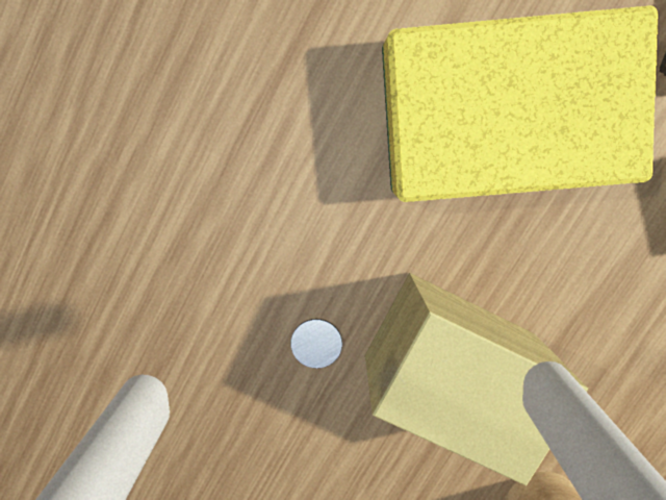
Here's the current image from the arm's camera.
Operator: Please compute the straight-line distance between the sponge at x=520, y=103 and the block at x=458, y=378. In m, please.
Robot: Roughly 0.097 m in a straight line.
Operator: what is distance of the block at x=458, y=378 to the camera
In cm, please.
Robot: Close to 18.8 cm.
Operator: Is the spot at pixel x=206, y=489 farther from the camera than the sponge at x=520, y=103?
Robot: yes
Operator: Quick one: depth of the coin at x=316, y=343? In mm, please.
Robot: Somewhere near 240 mm.
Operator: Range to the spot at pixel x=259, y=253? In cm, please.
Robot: Approximately 23.5 cm.
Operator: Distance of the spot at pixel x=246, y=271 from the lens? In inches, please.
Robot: Close to 9.3 in.
